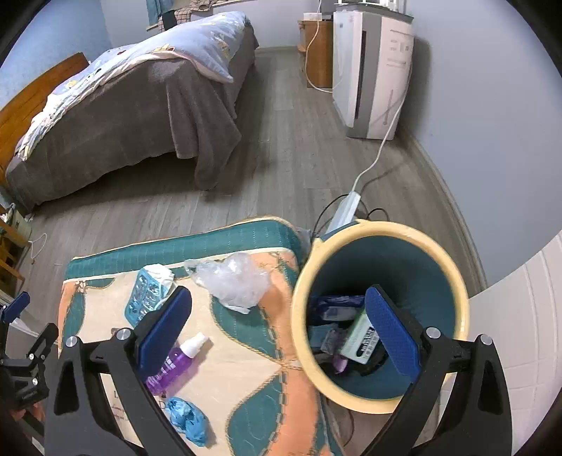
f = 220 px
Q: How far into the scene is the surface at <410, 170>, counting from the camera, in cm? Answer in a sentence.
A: The z-distance from the camera to the surface at <410, 170> is 71.7 cm.
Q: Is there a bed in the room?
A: Yes, there is.
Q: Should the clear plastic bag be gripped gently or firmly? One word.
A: Gently
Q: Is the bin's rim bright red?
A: No, it's pale yellow.
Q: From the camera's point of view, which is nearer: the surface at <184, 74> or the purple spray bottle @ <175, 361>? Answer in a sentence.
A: In the depth comparison of the surface at <184, 74> and the purple spray bottle @ <175, 361>, the closer one is the purple spray bottle @ <175, 361>.
